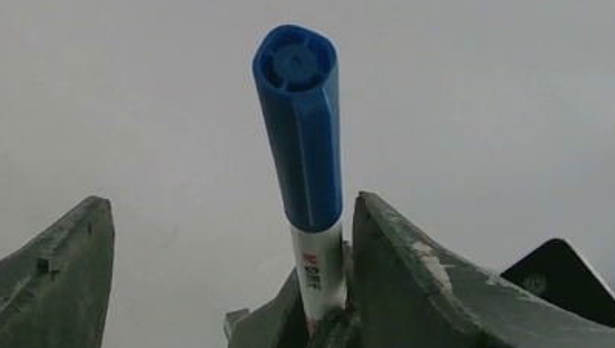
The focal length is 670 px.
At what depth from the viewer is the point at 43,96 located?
767 millimetres

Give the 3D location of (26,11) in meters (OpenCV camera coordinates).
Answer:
(-0.334, -0.193, 0.751)

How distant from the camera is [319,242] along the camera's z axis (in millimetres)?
131

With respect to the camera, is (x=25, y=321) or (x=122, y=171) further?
(x=122, y=171)

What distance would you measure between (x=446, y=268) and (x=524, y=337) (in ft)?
0.089

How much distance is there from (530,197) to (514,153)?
0.176ft

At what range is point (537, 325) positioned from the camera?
83 millimetres

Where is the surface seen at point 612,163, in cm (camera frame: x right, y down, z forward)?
(33.0, -1.3, 76.2)

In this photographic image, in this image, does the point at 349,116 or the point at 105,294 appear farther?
the point at 349,116

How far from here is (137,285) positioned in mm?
800

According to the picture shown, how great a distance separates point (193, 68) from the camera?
2.485ft

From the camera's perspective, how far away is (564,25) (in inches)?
29.01

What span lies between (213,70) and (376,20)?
193 millimetres

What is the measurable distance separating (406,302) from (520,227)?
2.327 feet

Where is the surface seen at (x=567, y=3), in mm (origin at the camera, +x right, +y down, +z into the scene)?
(278, -184, 733)

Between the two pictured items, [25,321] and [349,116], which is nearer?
[25,321]

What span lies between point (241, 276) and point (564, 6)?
0.470 m

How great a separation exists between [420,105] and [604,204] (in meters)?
0.229

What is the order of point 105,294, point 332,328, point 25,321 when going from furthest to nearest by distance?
1. point 332,328
2. point 105,294
3. point 25,321

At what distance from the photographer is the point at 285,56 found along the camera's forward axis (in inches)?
3.85

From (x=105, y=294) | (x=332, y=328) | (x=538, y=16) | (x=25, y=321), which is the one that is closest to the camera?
(x=25, y=321)

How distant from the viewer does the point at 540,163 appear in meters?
0.764

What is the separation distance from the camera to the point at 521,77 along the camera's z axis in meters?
0.748
